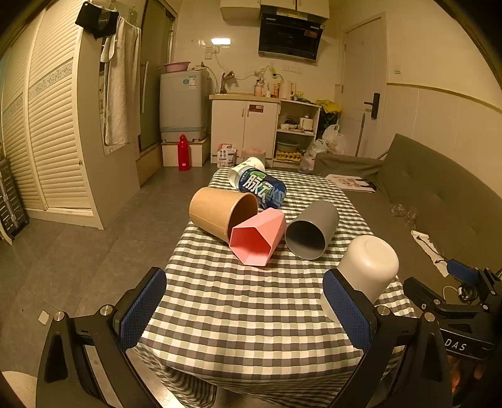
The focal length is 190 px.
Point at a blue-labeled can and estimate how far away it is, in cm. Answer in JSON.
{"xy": [269, 190], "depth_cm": 38.4}
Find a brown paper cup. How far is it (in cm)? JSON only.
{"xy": [216, 210], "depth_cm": 28.5}
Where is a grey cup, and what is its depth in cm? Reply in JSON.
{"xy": [311, 231], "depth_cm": 34.8}
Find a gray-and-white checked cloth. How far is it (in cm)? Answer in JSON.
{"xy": [251, 330], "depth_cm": 19.3}
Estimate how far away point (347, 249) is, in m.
0.190
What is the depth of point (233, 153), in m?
2.024
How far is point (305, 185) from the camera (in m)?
0.554
